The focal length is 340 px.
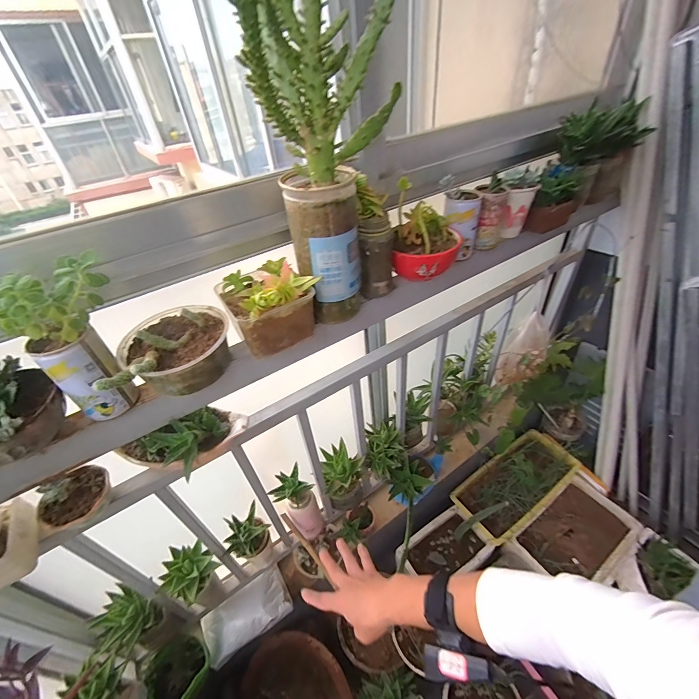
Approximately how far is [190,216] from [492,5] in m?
1.10

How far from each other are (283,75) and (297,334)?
1.037ft

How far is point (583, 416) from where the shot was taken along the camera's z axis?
1.36 meters

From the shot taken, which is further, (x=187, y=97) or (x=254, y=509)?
(x=187, y=97)

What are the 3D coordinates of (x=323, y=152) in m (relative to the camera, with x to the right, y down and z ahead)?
(-0.033, -0.247, 0.421)

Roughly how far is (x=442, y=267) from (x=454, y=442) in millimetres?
873

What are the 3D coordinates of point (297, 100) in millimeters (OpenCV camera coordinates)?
(-62, -296, 399)

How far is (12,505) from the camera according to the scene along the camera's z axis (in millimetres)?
479

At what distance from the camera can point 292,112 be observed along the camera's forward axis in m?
0.40

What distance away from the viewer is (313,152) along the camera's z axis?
0.42m

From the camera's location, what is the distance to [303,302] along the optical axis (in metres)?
0.48

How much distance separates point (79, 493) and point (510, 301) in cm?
100.0

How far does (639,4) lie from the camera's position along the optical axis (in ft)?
2.29

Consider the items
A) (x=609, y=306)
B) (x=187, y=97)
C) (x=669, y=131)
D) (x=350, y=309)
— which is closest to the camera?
(x=350, y=309)

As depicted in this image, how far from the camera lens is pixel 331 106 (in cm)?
39.8

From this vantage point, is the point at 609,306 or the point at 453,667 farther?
the point at 609,306

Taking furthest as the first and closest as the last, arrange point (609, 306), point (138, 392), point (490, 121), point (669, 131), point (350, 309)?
point (609, 306) → point (490, 121) → point (669, 131) → point (350, 309) → point (138, 392)

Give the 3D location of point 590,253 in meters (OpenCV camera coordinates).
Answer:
(0.774, -0.309, 1.077)

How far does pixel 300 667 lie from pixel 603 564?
94.6 cm

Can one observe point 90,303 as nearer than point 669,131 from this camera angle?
Yes

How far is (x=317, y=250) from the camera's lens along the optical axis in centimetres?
46.5

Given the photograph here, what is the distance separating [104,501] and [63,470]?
0.251 ft

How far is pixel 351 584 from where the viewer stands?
473 millimetres
